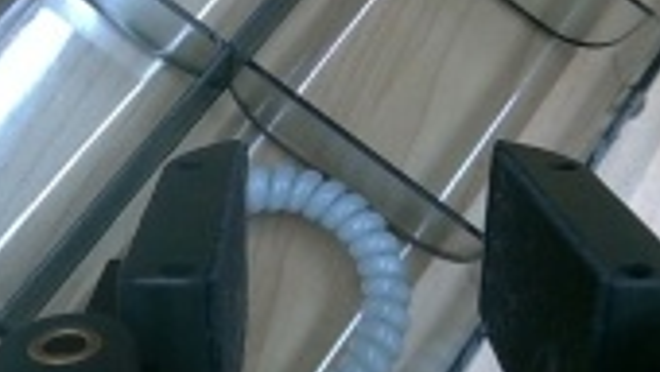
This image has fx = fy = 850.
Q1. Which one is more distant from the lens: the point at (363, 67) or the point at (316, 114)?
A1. point at (363, 67)

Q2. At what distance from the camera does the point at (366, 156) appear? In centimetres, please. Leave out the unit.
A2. 15.5

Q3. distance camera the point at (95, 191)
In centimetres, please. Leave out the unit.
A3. 16.6

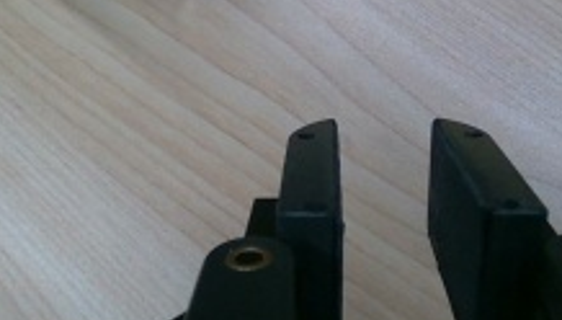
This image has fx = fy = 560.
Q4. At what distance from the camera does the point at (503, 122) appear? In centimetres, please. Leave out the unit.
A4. 15.5

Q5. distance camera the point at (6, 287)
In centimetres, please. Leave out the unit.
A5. 16.2

